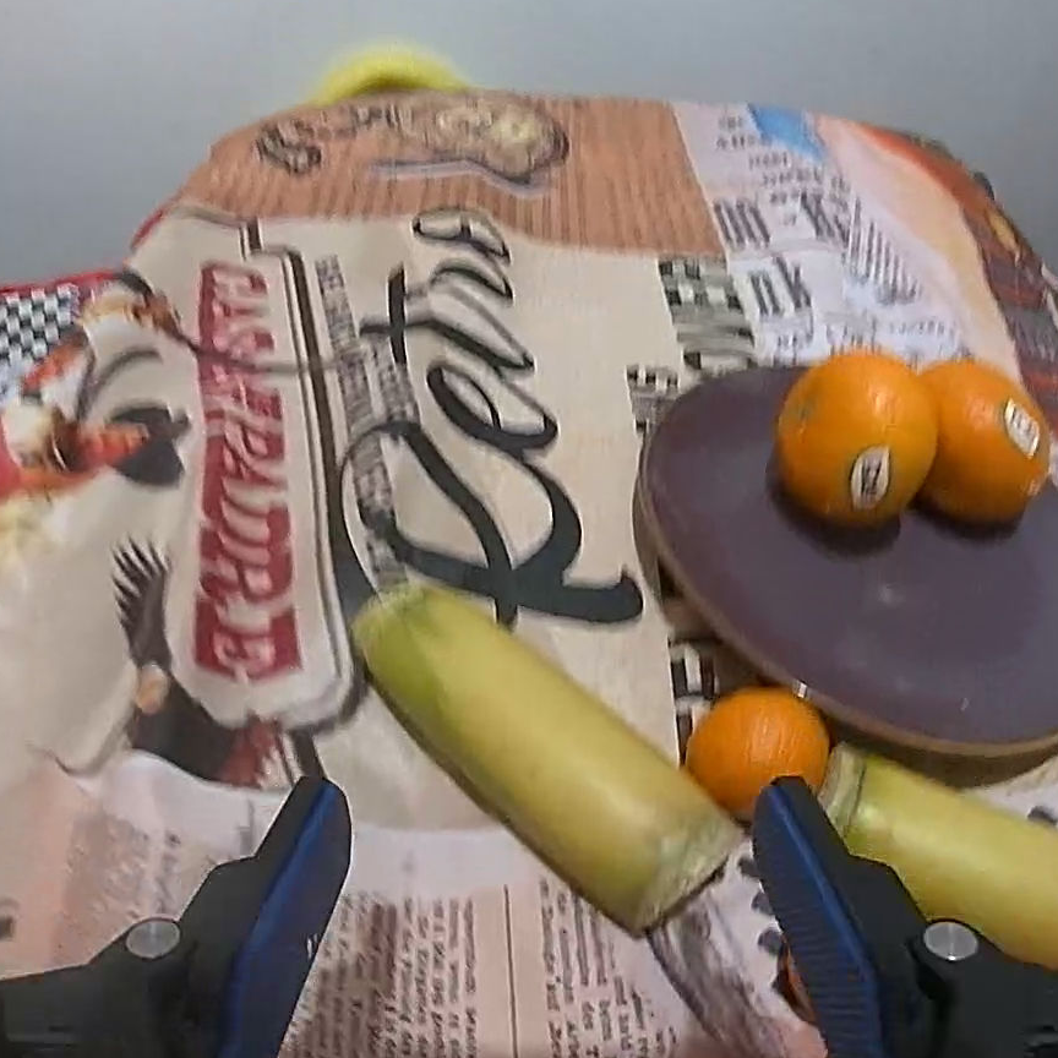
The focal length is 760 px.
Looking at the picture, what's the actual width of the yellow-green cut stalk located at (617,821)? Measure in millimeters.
39 millimeters.

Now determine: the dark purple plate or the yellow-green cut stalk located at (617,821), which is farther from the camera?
The dark purple plate.

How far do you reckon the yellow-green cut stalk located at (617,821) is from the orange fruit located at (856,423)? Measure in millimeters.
147 millimeters.

